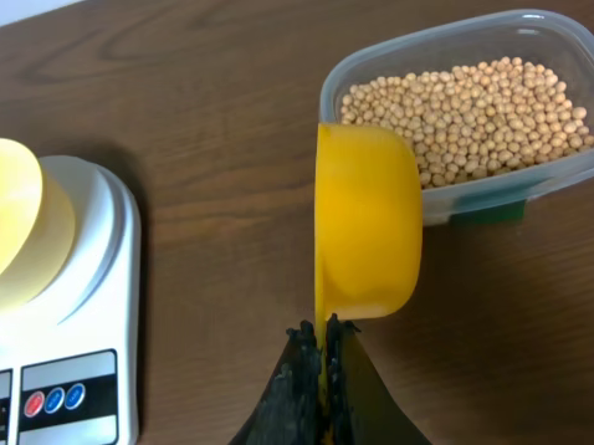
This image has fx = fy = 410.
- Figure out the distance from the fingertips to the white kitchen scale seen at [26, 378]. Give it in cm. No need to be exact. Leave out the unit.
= 25
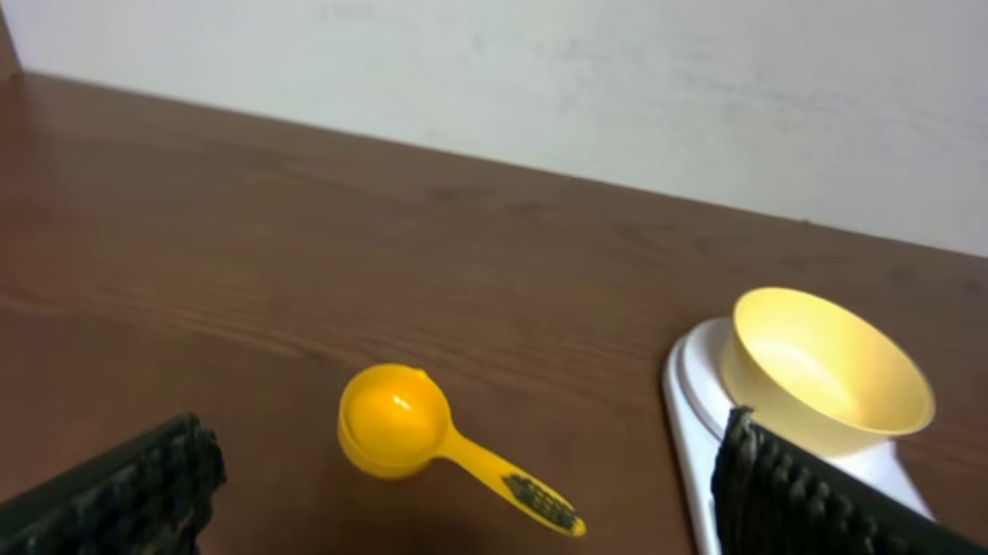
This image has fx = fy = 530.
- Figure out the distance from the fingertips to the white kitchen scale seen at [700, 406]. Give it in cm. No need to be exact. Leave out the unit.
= 30
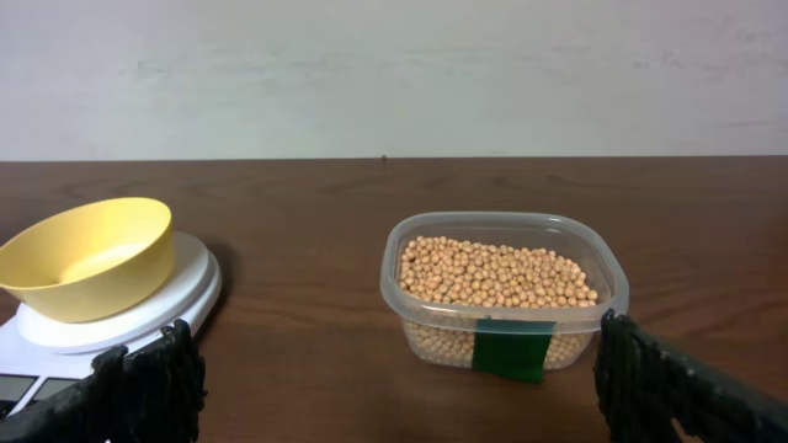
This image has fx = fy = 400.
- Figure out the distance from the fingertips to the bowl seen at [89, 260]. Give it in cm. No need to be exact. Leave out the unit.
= 36
